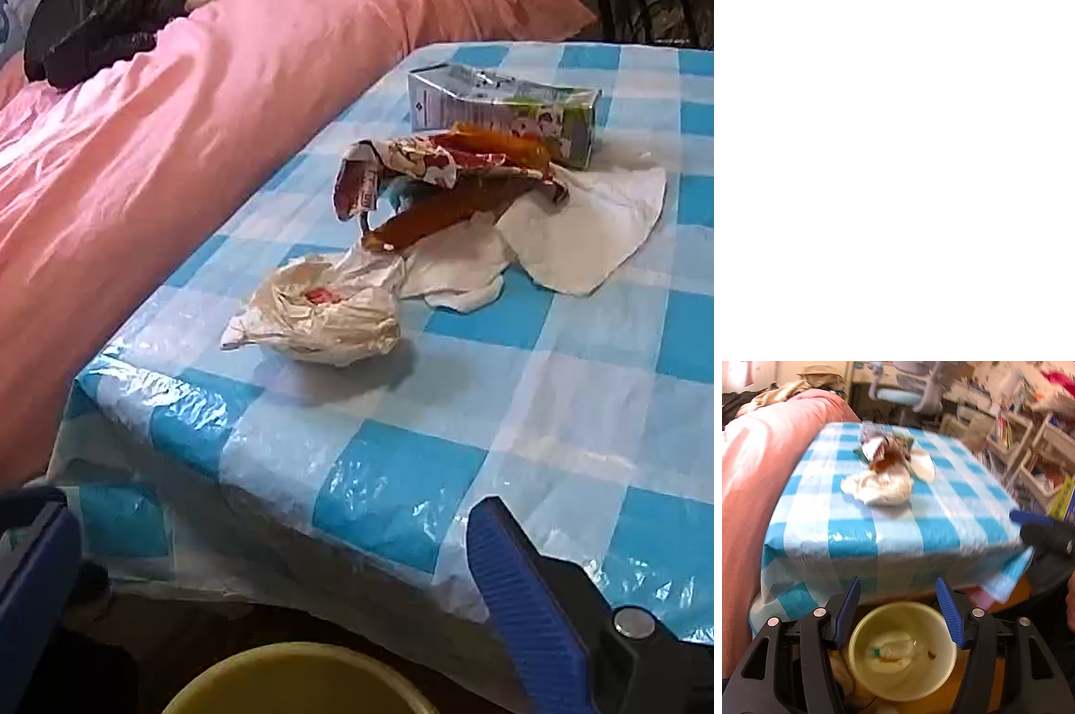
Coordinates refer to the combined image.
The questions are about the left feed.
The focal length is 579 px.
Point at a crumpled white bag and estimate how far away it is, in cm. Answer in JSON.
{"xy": [320, 312], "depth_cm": 26.3}
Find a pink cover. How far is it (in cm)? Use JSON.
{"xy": [86, 181], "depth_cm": 46.3}
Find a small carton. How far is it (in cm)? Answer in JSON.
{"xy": [509, 106], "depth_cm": 30.6}
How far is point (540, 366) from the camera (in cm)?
22.5
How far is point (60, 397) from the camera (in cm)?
38.0
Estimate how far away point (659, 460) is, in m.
0.17
